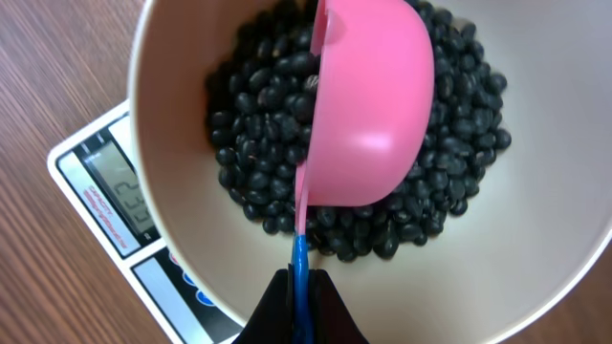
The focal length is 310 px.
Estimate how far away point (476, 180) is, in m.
0.148
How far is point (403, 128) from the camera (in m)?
0.077
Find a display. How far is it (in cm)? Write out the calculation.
Location: (107, 162)
Opposite edges: (97, 150), (151, 226)
Span in the image = sqrt((151 - 97)^2 + (226 - 150)^2) = 93 px
Physical span ≈ 5.1 cm
Distance from the camera = focal length * physical span / span in the image = 310 * 5.1 / 93 = 17.0 cm
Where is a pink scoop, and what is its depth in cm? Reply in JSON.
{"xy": [370, 37], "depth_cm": 7.5}
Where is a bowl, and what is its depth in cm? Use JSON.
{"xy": [462, 290], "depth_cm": 12.4}
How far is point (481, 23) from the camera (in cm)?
13.5
